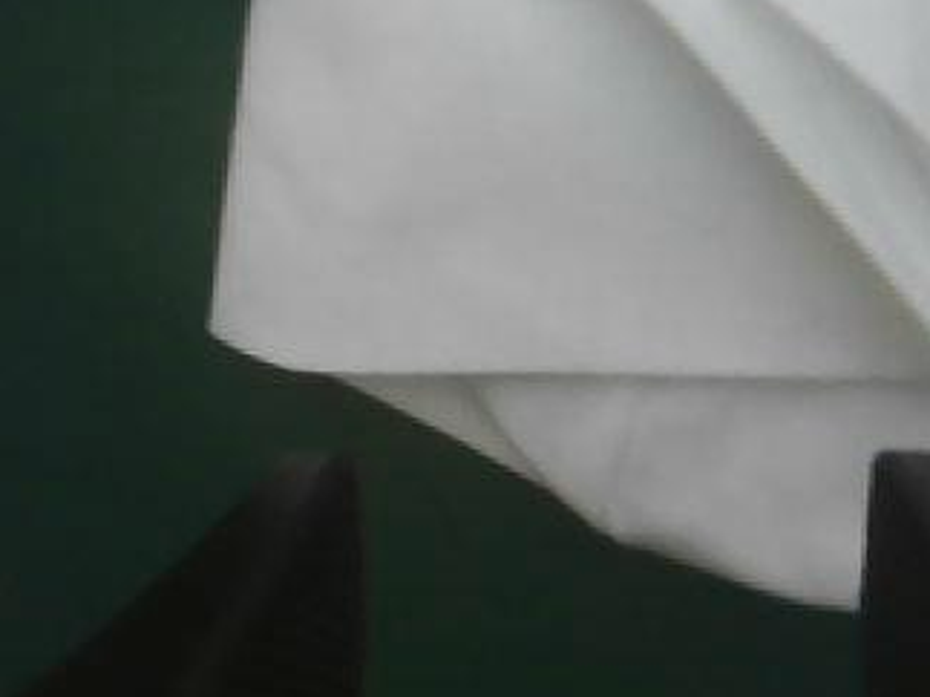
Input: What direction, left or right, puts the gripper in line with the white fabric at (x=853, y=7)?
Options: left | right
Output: right
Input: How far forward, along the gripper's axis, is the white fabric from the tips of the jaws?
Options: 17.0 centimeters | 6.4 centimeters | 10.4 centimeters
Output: 6.4 centimeters
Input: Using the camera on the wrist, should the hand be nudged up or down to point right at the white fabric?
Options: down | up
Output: up
